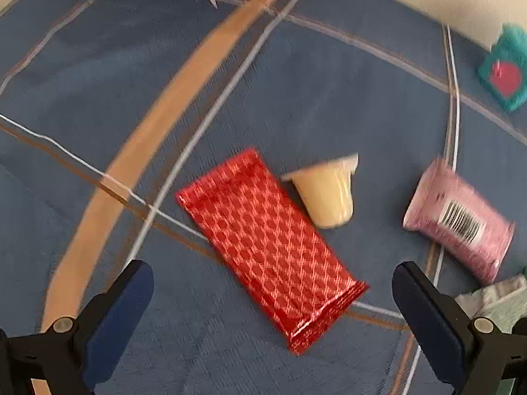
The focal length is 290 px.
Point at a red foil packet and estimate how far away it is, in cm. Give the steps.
Pixel: (268, 245)
Edge pixels: (235, 276), (307, 216)
Span in pixels = sqrt((307 - 235)^2 + (276 - 216)^2) = 94 px
Actual span: about 5.6 cm
Distance from the camera = focal length * actual span / span in pixels = 290 * 5.6 / 94 = 17.3 cm
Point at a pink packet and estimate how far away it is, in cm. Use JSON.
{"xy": [460, 223], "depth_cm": 16.5}
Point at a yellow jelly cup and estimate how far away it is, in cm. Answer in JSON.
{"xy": [325, 195], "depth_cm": 16.5}
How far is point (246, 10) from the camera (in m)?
0.262
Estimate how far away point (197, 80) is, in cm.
21.7
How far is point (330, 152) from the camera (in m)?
0.206
